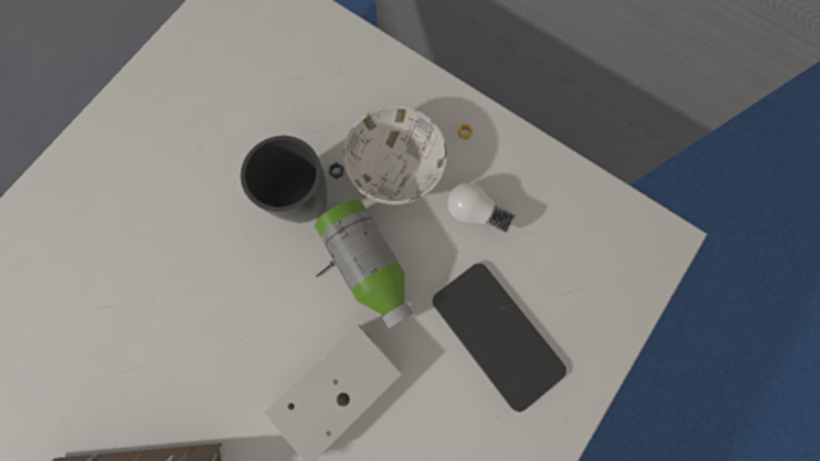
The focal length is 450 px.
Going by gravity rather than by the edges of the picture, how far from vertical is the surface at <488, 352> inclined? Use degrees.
90
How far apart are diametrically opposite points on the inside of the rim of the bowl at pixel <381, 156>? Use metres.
0.107
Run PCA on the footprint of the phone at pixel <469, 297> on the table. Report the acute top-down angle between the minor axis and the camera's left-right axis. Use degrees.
38
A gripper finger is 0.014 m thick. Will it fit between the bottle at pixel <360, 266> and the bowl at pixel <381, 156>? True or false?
false
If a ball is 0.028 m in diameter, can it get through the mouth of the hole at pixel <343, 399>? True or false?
false
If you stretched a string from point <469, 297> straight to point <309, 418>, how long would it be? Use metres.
0.204
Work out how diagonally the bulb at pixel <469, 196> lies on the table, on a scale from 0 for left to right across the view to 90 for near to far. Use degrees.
27
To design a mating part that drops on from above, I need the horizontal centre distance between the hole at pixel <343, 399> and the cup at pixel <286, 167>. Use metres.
0.225
